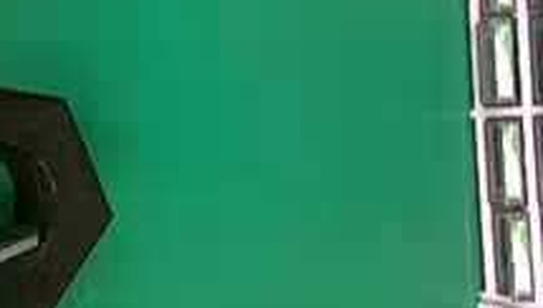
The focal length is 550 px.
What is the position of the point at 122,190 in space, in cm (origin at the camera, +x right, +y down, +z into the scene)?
(-7.3, 1.7, 26.9)

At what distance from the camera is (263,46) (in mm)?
330

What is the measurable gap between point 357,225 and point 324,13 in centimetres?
14.8

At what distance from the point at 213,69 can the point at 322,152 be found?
98 millimetres

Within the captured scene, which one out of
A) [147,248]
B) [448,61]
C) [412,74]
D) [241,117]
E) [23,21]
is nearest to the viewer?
[23,21]

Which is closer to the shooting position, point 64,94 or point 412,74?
point 64,94

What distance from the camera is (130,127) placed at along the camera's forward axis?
0.27 metres

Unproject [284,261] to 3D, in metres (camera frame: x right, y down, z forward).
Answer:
(0.008, 0.064, 0.338)

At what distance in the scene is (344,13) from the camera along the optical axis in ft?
1.24

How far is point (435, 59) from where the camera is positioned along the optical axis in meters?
0.45

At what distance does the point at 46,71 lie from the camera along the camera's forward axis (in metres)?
0.24

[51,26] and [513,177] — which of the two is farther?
[513,177]

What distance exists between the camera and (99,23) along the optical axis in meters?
0.26

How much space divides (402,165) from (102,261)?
242mm

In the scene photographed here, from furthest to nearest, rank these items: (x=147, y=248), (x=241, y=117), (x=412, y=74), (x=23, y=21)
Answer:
1. (x=412, y=74)
2. (x=241, y=117)
3. (x=147, y=248)
4. (x=23, y=21)

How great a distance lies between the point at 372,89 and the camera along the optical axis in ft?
1.30

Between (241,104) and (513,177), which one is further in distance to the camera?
(513,177)

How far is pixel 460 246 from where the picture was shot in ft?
1.55

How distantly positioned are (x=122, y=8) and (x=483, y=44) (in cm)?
32.5

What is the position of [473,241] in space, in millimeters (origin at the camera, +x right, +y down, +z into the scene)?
(177, 76, 484)

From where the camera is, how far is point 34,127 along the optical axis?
0.631 feet

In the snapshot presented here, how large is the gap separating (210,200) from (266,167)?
43 mm

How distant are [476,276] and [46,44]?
1.322 feet
